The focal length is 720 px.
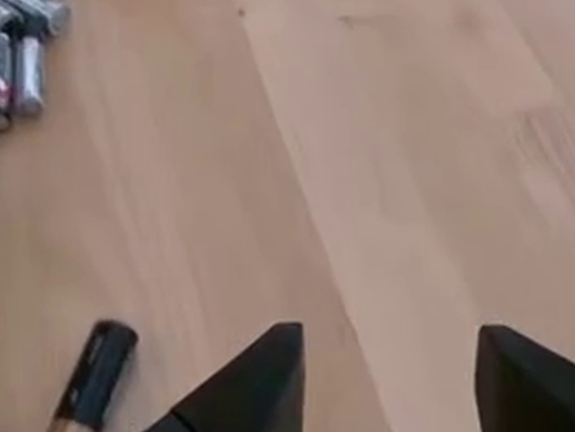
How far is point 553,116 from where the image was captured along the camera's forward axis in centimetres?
31.7

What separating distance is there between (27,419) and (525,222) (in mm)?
188

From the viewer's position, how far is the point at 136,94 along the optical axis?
0.283 metres

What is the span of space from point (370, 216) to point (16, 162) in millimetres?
126

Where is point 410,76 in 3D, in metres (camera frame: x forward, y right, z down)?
(0.316, 0.055, -0.061)

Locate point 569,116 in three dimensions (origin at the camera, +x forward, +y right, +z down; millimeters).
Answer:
(319, 128, -45)

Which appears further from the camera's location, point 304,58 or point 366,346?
point 304,58

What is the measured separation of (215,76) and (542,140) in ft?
0.464

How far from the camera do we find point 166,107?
0.925 ft

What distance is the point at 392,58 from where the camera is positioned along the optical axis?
0.322m

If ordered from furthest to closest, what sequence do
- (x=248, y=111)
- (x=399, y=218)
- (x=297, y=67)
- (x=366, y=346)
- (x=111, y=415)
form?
(x=297, y=67) → (x=248, y=111) → (x=399, y=218) → (x=366, y=346) → (x=111, y=415)

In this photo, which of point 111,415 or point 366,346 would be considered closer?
point 111,415

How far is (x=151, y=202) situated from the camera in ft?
0.832

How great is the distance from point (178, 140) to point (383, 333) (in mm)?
105

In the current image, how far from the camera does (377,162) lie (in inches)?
11.10

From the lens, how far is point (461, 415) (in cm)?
22.3

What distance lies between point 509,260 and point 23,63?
19.4 centimetres

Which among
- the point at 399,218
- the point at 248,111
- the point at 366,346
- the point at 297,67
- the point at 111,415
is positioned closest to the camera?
the point at 111,415

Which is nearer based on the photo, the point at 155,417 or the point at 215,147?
the point at 155,417

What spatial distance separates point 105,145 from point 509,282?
0.155 m

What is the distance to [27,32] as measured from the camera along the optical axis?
285 millimetres

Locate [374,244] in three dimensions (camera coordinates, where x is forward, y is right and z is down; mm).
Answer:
(258, 32, 10)

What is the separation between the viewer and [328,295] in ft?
0.795
